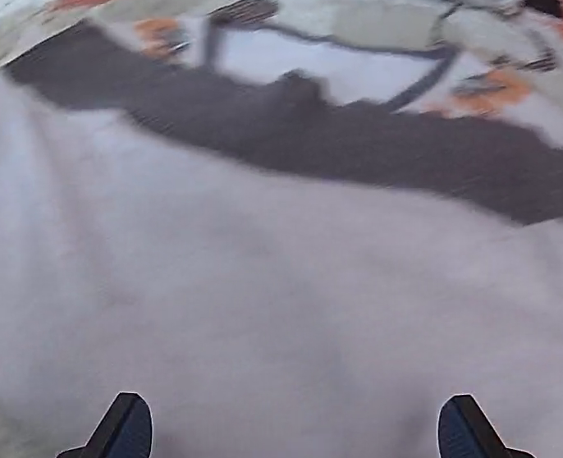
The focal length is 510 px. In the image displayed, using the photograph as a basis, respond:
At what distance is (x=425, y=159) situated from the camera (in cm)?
21.7

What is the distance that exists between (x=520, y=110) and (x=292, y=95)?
0.446ft

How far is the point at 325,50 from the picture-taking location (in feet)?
1.064

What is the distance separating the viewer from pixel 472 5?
0.384m

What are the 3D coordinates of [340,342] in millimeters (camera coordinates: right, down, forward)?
(18, 35, 153)

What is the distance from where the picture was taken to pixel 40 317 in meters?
0.178

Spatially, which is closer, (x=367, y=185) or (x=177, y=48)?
(x=367, y=185)

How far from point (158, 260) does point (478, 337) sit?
11.5 centimetres

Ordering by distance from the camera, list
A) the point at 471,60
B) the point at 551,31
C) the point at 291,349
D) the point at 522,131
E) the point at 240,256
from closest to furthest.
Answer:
the point at 291,349, the point at 240,256, the point at 522,131, the point at 471,60, the point at 551,31

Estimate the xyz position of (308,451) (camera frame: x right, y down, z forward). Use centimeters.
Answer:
(0.7, 6.1, 13.0)

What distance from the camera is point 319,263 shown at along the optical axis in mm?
177

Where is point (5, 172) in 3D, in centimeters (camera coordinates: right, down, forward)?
(-15.3, -3.3, 24.9)

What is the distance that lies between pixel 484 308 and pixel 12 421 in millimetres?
174

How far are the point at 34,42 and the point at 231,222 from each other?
0.948 feet

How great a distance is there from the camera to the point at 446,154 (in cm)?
22.0

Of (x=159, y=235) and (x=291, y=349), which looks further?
(x=159, y=235)

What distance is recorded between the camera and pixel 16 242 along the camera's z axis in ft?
0.706

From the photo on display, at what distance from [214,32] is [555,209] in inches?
10.55

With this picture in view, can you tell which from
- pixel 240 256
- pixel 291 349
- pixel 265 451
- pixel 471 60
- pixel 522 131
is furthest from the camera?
pixel 471 60

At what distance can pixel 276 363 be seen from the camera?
0.148 m

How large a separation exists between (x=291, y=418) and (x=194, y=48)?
0.278 m

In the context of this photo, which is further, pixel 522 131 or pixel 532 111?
pixel 532 111

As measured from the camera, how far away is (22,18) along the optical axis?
1.256 ft
